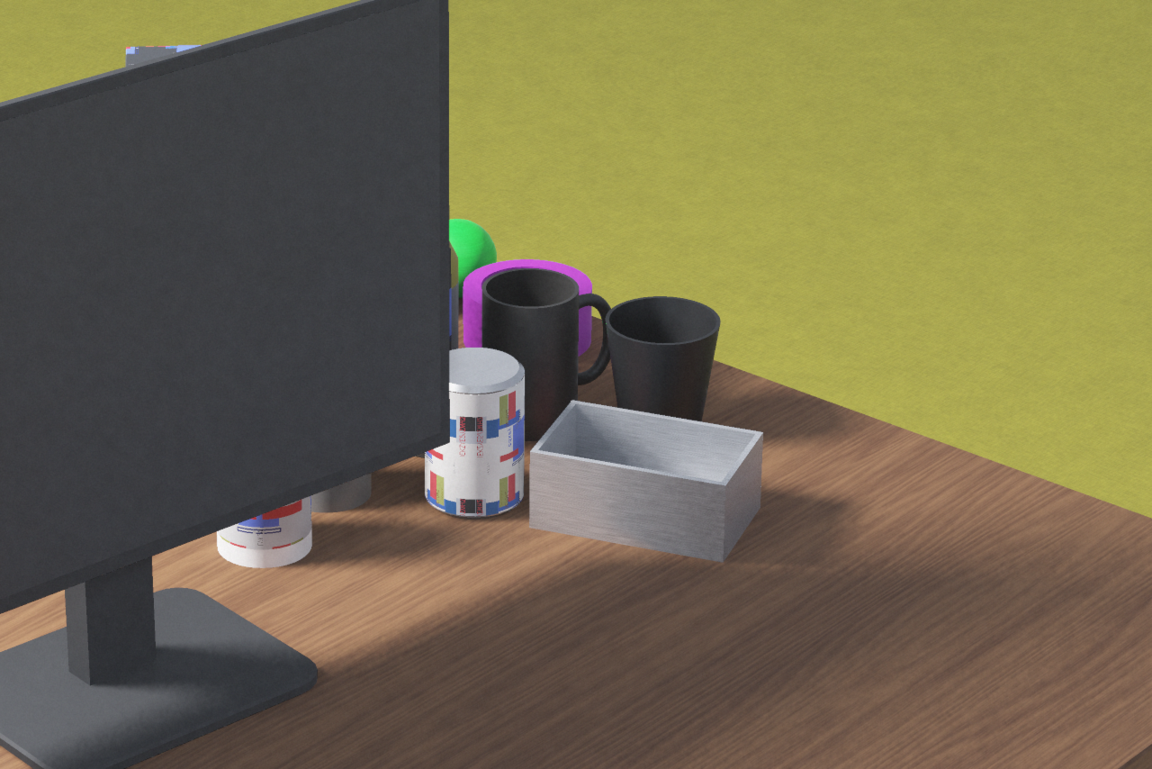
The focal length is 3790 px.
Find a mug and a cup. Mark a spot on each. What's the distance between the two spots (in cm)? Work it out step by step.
Mug: at (541, 338), depth ~ 289.0 cm
Cup: at (662, 355), depth ~ 287.4 cm
Offset across the image ~ 9.3 cm
Depth offset = 289.0 - 287.4 = 1.6 cm
Straight-line distance = sqrt(offset across the image**2 + depth offset**2) = sqrt(9.3**2 + 1.6**2) = 9.4 cm
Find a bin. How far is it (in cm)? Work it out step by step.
Position in the image: (645, 480)
Edges: (530, 461), (759, 500)
Apparent span = sqrt((759 - 530)**2 + (500 - 461)**2) = 232 px
Actual span ~ 17.5 cm
Depth = focal length * actual span / apparent span = 3790 * 17.5 / 232 = 285.9 cm
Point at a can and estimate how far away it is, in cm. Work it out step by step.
Position in the image: (481, 438)
Edges: (474, 348), (474, 519)
Apparent span = 519 - 348 = 171 px
Actual span ~ 12.7 cm
Depth = focal length * actual span / apparent span = 3790 * 12.7 / 171 = 281.5 cm
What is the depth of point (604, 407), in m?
2.840
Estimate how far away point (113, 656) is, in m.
2.572
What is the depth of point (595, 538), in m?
2.784
